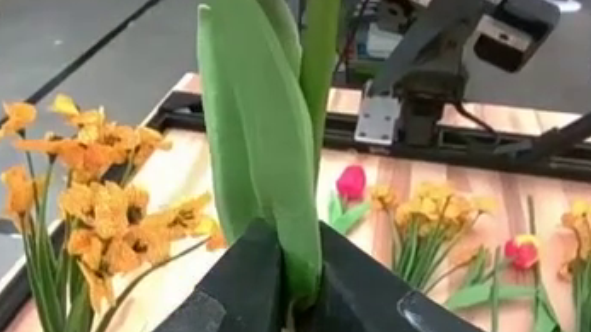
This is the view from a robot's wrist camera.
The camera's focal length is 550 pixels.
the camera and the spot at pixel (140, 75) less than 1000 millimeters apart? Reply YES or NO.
NO
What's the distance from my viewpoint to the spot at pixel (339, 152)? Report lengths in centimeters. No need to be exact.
79 centimeters
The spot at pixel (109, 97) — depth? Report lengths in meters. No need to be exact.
2.69 meters
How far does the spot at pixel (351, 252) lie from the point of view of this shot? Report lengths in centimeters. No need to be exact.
9 centimeters
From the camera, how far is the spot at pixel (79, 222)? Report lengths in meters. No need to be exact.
0.27 meters
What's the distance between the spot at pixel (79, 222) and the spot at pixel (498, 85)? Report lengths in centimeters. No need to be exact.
286 centimeters
